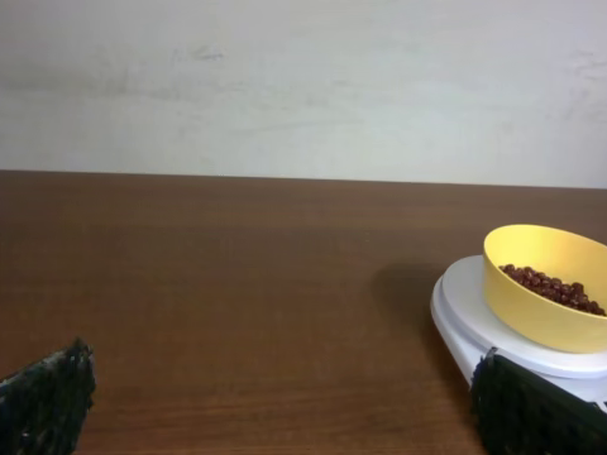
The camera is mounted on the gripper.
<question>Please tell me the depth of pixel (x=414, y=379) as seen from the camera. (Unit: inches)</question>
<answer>around 12.4 in</answer>
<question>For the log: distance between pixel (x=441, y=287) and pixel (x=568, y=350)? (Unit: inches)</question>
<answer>around 4.2 in</answer>
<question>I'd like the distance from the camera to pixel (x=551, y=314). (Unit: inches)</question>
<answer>around 10.9 in</answer>
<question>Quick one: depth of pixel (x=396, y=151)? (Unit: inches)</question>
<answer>around 24.8 in</answer>
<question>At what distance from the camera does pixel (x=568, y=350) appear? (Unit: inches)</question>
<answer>around 11.4 in</answer>
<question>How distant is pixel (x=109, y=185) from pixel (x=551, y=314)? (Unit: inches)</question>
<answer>around 20.8 in</answer>
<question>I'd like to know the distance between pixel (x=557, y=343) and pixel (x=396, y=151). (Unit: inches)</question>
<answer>around 15.6 in</answer>
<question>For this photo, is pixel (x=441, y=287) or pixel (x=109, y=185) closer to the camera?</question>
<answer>pixel (x=441, y=287)</answer>
